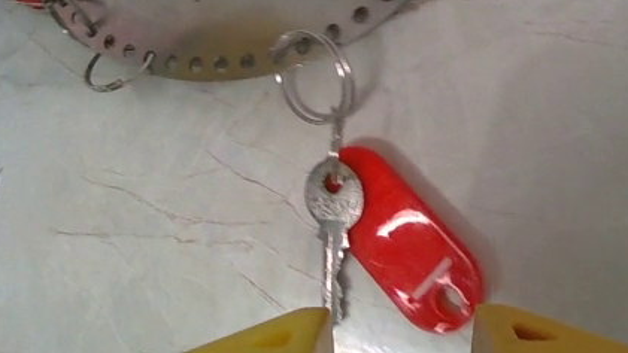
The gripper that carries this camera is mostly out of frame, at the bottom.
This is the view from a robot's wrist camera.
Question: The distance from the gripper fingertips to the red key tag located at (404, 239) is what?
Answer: about 3.9 cm

